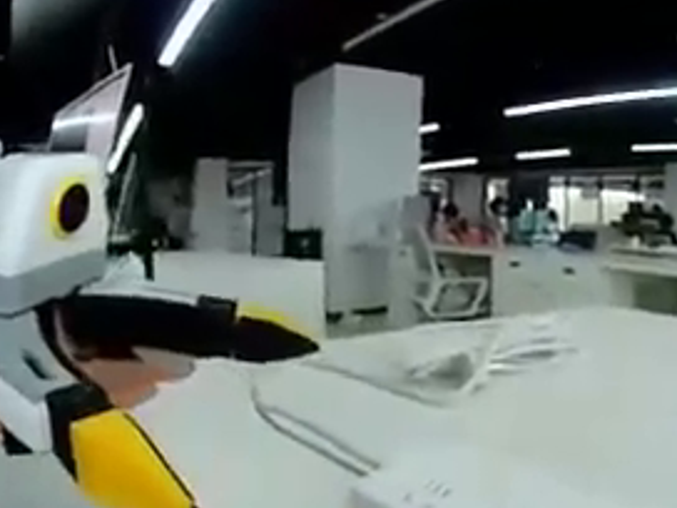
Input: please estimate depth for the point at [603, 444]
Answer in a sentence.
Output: The z-distance from the camera to the point at [603, 444] is 33.0 cm.
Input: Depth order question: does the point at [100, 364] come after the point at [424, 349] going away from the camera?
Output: No.
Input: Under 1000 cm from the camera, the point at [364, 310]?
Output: Yes.
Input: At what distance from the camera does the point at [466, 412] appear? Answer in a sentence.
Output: The image puts the point at [466, 412] at a depth of 42.7 cm.
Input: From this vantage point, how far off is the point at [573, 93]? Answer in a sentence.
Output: In this image, the depth of the point at [573, 93] is roughly 463.7 cm.
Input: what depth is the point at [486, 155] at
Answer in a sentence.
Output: Seen from the camera, the point at [486, 155] lies at a depth of 546.1 cm.
